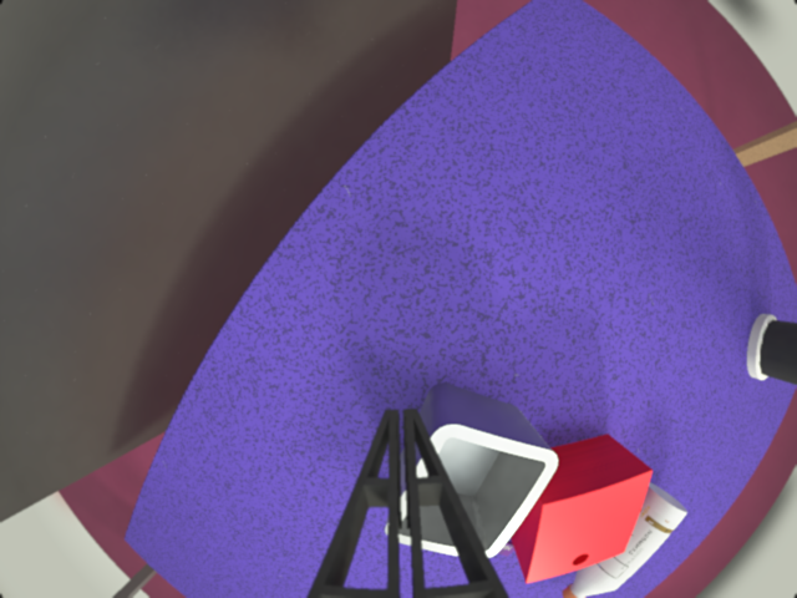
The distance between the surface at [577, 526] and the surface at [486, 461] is 10 cm.
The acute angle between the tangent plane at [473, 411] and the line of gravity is 0°.
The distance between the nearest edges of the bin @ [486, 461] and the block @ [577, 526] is 1 cm.
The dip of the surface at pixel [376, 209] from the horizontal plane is 0°.
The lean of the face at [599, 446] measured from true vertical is 0°.
